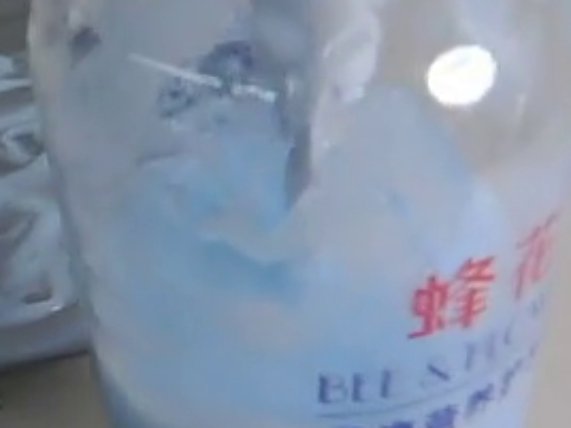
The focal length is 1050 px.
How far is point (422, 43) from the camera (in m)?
0.139
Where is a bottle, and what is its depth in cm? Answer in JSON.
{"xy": [307, 56], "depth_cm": 13.7}
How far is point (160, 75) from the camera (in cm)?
14.2
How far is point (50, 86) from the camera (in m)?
0.153
